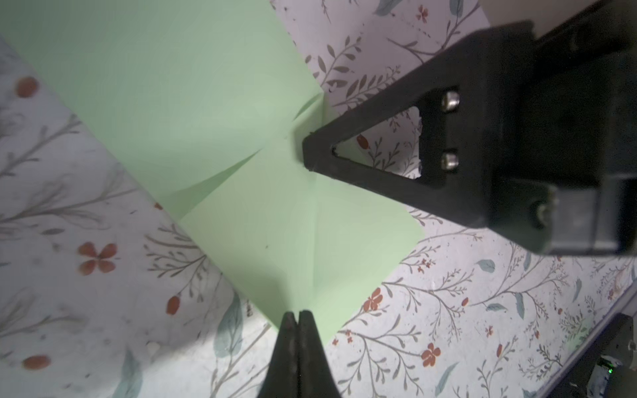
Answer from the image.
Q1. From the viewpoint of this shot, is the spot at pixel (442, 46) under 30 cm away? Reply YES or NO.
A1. YES

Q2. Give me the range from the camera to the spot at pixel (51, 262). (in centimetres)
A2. 8.8 cm

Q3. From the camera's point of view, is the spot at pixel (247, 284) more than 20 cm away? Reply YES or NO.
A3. NO

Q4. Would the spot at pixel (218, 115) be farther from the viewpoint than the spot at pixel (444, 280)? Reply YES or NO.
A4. NO

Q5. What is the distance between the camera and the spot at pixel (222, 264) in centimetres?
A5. 11.0 cm

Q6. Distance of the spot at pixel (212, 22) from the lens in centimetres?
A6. 10.3 cm

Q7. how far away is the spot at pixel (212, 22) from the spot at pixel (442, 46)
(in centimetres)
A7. 15.2 cm

